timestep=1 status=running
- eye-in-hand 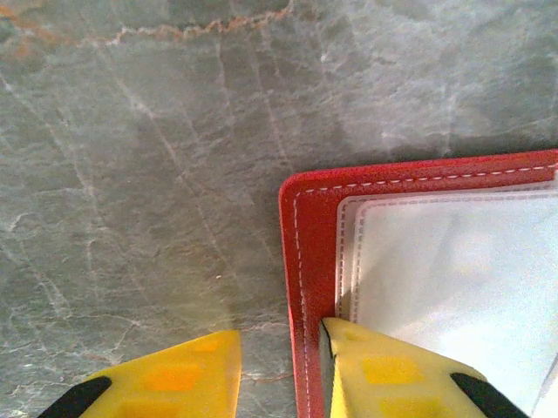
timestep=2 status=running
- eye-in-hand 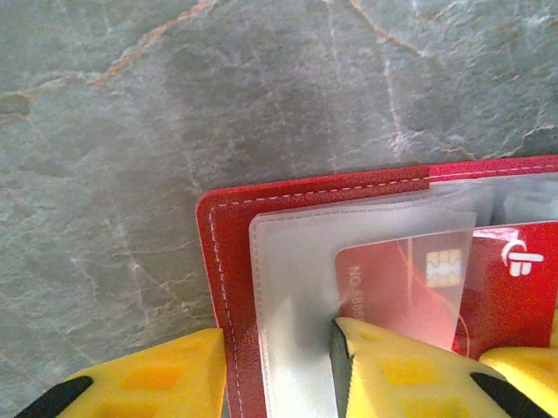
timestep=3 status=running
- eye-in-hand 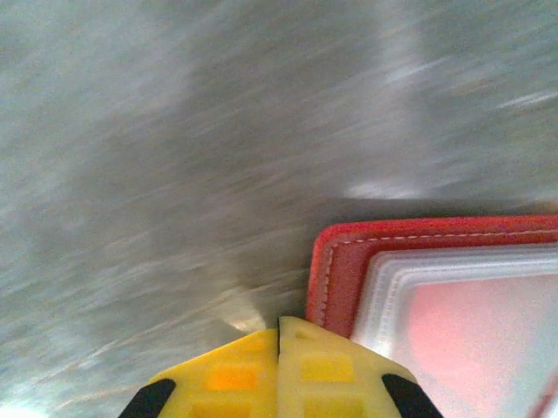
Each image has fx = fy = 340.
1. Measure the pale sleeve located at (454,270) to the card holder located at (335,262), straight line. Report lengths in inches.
1 inch
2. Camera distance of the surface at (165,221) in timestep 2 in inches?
3 inches
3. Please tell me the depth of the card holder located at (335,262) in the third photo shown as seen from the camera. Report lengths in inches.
3 inches
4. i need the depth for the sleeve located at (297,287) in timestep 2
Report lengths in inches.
3 inches
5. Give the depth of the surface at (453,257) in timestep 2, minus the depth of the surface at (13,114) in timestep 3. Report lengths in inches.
1 inch
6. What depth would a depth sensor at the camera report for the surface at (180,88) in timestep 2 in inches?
3 inches
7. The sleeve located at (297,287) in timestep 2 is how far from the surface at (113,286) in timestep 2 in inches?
2 inches
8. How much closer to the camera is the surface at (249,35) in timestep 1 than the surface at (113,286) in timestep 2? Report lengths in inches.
1 inch
